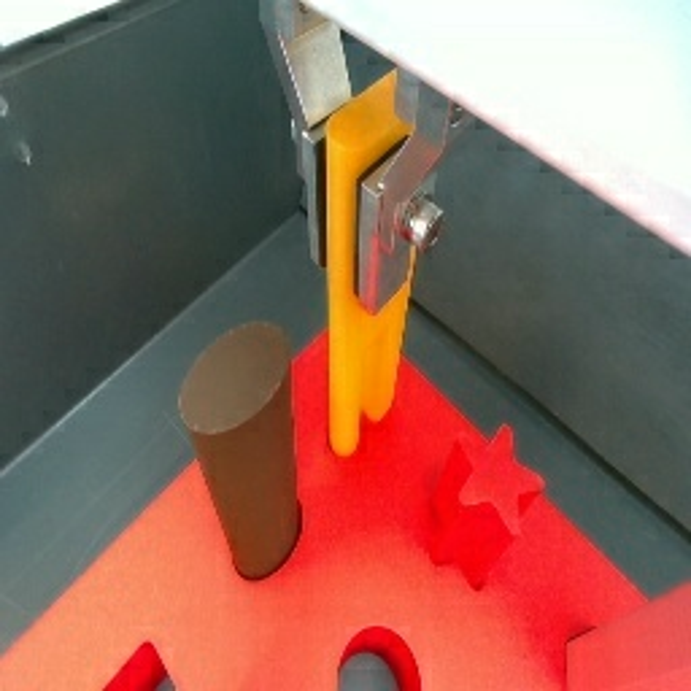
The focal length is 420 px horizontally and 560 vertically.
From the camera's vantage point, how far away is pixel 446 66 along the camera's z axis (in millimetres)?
77

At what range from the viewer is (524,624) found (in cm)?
18.4

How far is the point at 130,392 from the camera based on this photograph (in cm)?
28.5

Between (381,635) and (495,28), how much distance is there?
0.593 feet

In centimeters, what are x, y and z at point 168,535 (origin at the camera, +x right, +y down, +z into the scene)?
(-7.8, 6.6, 19.4)

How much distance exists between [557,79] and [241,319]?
0.275 m

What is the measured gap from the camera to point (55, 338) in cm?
25.5

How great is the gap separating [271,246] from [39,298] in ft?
0.554

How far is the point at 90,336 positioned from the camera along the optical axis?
0.887 feet

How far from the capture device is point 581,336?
0.900 feet

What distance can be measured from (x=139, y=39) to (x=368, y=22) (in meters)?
0.211

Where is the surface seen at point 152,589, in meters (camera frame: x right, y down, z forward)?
(-0.081, 0.080, 0.183)

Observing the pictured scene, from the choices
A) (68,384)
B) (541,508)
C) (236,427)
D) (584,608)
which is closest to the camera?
(236,427)

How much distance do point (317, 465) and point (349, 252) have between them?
103 millimetres

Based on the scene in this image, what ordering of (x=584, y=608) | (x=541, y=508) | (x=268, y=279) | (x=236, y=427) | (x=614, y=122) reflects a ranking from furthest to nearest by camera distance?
1. (x=268, y=279)
2. (x=541, y=508)
3. (x=584, y=608)
4. (x=236, y=427)
5. (x=614, y=122)

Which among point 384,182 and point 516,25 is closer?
point 516,25

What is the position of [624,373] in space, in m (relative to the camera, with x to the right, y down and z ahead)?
(0.182, 0.014, 0.264)

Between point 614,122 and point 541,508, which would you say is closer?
point 614,122

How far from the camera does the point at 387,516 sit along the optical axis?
203 millimetres

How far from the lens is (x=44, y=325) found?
0.248 m

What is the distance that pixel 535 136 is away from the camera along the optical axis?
0.071 metres

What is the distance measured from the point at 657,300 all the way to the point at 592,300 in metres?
0.034
